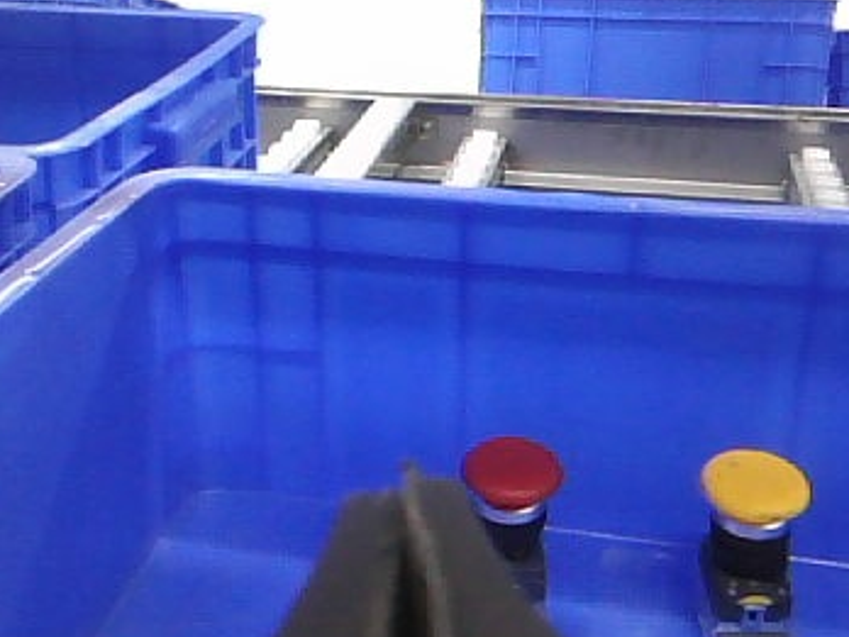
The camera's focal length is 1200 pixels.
If the red button at (515, 472) and the yellow button at (759, 489) traded places in a tray, with the yellow button at (759, 489) moving to where the red button at (515, 472) is, which way in the image would the yellow button at (759, 489) move, right or left?
(a) right
(b) left
b

From the camera's view, to catch the yellow button at (759, 489) before it topples sideways into the red button at (515, 472), put the support on its right or left side?
(a) left
(b) right
a

